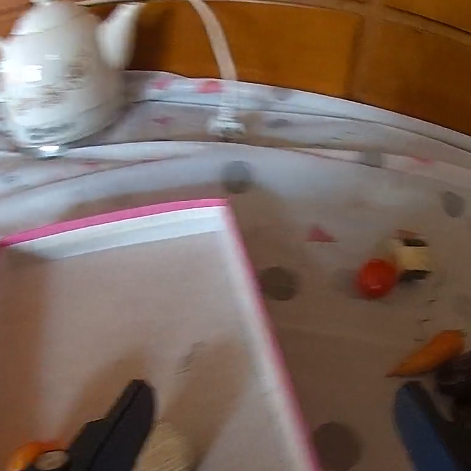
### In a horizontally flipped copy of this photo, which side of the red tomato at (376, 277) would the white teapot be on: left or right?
Right

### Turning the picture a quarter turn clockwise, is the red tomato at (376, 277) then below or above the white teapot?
Below

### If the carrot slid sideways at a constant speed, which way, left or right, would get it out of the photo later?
Left

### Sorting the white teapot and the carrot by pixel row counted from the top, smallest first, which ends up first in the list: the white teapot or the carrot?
The white teapot

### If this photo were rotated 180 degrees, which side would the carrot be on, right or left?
Left

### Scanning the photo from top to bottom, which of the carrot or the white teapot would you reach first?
The white teapot

